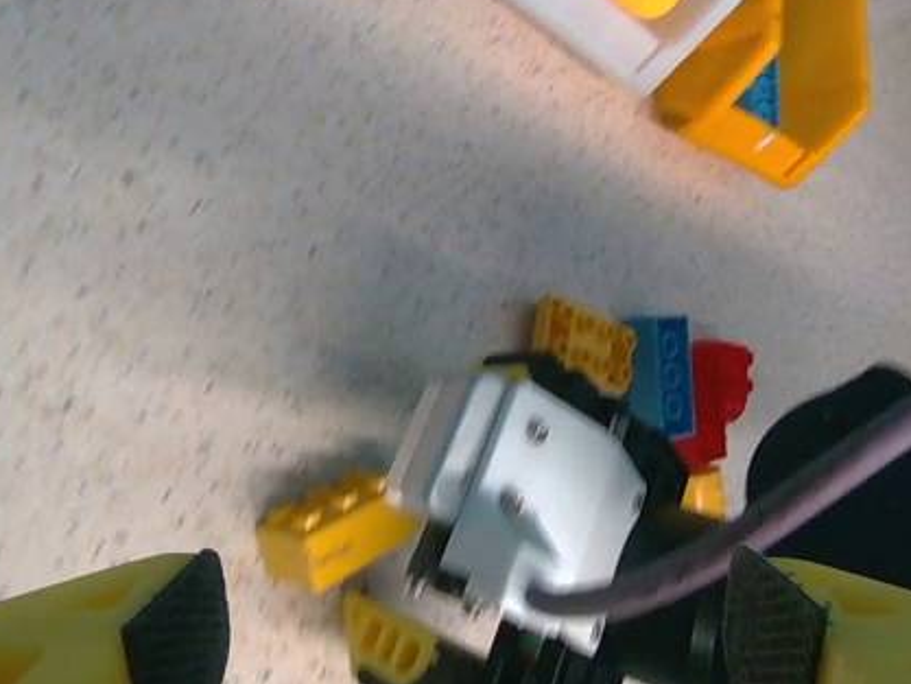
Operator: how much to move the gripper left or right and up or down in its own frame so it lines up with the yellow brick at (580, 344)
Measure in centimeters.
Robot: 4.7 centimeters to the right and 13.2 centimeters down
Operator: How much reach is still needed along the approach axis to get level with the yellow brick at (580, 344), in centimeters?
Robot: 27.5 centimeters
